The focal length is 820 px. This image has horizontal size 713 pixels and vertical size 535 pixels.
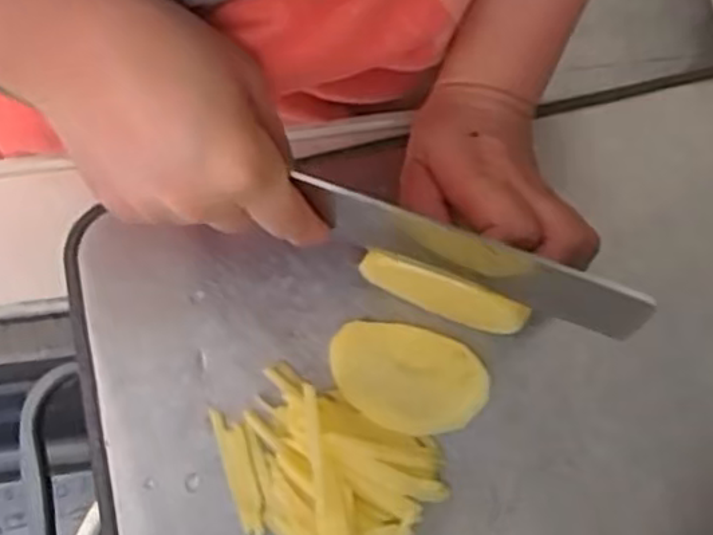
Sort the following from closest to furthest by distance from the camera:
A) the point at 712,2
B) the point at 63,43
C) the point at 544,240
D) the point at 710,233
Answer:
1. the point at 63,43
2. the point at 544,240
3. the point at 710,233
4. the point at 712,2

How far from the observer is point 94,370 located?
444 millimetres

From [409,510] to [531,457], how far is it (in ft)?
0.23

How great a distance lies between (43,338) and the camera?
1.568ft

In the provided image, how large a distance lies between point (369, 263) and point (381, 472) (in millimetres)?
105

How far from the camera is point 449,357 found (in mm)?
431

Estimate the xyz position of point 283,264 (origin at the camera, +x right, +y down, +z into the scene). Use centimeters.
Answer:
(-4.1, -0.1, 46.1)

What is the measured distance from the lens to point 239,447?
1.389ft

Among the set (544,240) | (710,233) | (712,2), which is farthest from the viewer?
(712,2)

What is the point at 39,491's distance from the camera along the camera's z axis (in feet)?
1.42

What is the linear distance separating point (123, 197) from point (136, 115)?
0.04 metres

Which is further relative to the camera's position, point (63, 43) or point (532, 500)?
point (532, 500)

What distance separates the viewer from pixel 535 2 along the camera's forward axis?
0.39 metres

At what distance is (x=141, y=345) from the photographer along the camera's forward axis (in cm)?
45.1

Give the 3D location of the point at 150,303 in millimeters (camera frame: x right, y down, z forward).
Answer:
(-114, 21, 459)

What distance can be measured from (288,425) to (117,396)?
0.10 m

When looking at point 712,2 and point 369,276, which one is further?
point 712,2

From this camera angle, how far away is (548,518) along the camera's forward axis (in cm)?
42.6

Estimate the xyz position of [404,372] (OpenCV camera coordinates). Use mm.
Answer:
(25, 55, 427)

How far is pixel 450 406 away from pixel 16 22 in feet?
0.85

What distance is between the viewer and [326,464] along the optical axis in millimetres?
400

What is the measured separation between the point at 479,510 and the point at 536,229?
0.15m

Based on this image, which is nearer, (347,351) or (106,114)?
(106,114)
